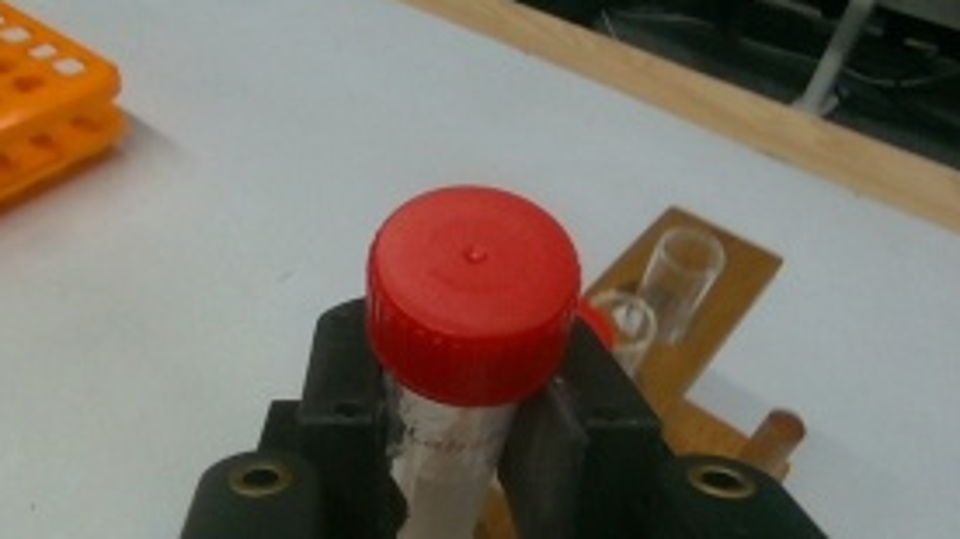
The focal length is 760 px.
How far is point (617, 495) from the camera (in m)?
0.074
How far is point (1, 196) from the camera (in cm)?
33.3
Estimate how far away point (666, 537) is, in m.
0.067
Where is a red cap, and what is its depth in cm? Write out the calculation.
Position in the image: (471, 262)
Endpoints: (370, 295), (575, 295)
Size in the image = 575 − 370 = 205 px
True size ≈ 2.1 cm
Distance = focal length × true size / size in the image = 760 × 2.1 / 205 = 7.8 cm
